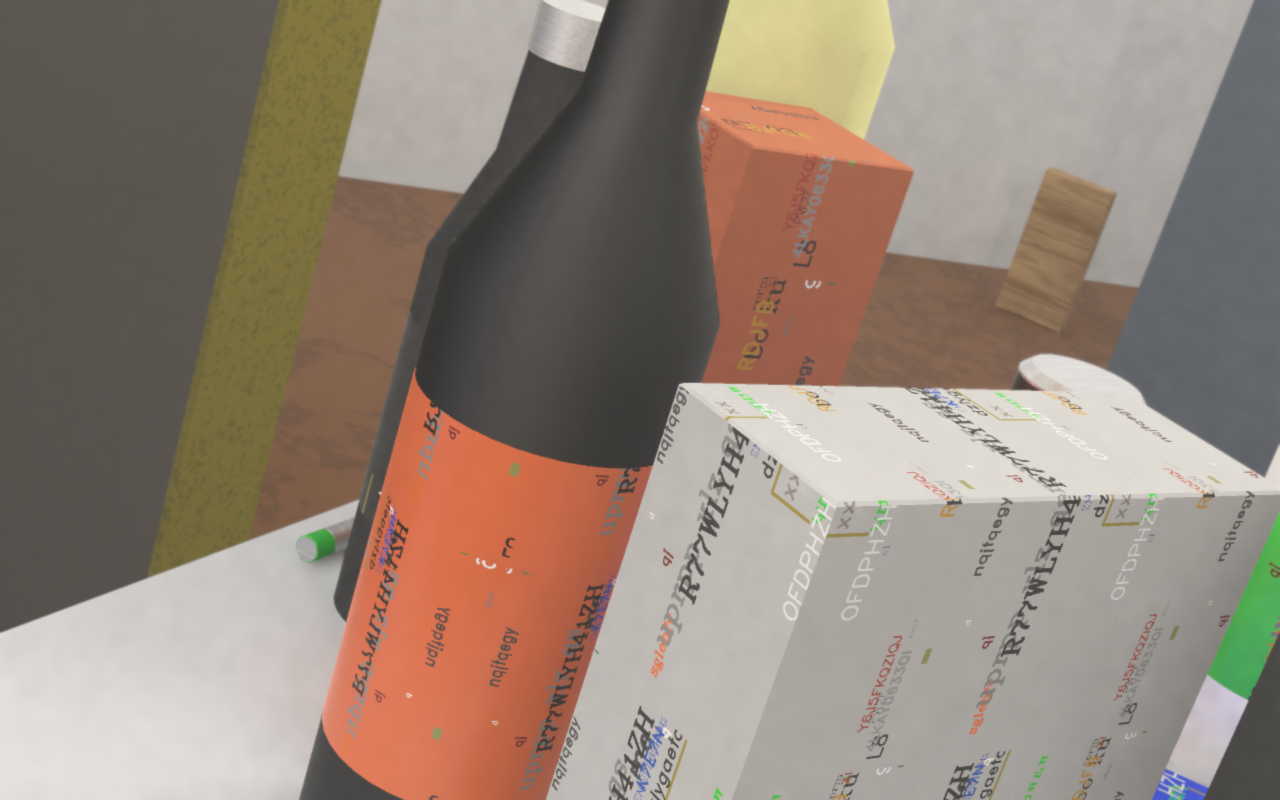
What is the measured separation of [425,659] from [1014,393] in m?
0.172

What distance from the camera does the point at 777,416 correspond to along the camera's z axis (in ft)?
1.486

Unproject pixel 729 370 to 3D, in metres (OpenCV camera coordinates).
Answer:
(0.031, -0.010, 0.692)

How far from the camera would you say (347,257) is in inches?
125.13

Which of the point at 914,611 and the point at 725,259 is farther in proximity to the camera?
the point at 725,259

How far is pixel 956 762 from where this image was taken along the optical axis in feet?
1.584

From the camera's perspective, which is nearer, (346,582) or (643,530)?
(643,530)

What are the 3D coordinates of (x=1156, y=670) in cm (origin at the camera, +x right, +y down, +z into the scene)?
(13.2, 6.9, 51.5)

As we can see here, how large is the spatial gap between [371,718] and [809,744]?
0.157 metres

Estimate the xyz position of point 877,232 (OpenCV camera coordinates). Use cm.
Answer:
(8.2, -5.8, 69.7)

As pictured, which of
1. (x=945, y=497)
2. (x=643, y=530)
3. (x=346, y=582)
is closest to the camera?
(x=945, y=497)

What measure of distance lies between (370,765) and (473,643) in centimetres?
5.1

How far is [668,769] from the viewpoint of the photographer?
0.457 m

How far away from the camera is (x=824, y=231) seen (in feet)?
2.247

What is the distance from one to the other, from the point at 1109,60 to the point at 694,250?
3899mm

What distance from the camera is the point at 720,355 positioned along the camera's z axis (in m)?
0.686

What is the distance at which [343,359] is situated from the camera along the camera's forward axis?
277.9 cm

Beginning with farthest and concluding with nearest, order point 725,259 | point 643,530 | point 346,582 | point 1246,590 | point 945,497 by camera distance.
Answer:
1. point 1246,590
2. point 346,582
3. point 725,259
4. point 643,530
5. point 945,497

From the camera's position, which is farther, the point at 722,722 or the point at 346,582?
the point at 346,582

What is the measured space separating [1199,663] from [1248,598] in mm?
275

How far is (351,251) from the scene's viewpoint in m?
3.211

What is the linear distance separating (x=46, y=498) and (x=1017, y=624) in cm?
76.8

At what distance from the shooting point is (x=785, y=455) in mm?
432
